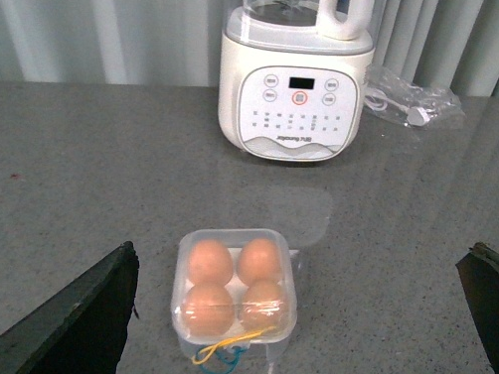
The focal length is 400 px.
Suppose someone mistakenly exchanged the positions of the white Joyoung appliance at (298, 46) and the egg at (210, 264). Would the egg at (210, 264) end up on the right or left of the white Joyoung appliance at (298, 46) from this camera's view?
right
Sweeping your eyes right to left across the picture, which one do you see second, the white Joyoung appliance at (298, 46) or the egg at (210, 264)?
the egg
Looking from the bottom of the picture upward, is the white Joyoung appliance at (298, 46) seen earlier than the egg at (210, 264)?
no
